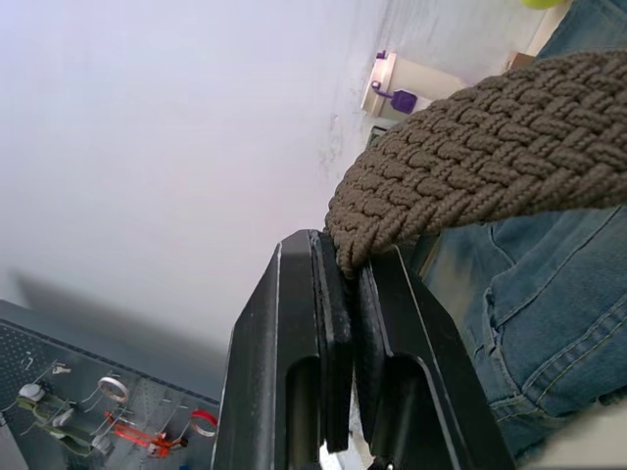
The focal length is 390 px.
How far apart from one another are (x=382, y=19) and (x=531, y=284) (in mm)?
465

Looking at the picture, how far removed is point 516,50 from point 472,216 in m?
0.584

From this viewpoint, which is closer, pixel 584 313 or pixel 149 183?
pixel 584 313

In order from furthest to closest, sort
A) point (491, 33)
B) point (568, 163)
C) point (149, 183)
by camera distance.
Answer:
point (149, 183) → point (491, 33) → point (568, 163)

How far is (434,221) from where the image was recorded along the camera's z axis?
0.222 feet

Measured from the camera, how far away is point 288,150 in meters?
0.705

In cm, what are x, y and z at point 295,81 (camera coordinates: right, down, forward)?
(-3.3, -25.0, 63.6)

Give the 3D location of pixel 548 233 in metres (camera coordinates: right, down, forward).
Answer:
(0.147, 0.001, 0.238)

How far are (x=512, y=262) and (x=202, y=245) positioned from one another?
0.705m

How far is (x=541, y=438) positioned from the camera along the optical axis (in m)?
0.228

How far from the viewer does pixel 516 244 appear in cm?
29.1

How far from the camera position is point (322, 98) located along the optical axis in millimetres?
638

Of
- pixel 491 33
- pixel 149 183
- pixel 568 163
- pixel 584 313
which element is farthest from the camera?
pixel 149 183

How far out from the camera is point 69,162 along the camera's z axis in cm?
85.3

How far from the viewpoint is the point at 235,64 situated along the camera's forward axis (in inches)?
25.29

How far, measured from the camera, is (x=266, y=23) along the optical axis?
596 millimetres

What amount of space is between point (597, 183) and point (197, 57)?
0.707m

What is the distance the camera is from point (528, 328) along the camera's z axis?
23.6 centimetres

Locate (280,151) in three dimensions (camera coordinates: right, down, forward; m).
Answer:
(-0.064, -0.149, 0.707)

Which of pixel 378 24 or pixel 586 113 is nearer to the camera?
pixel 586 113

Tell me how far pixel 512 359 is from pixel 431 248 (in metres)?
0.388

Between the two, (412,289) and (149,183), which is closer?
(412,289)

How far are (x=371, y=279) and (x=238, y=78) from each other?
0.663m
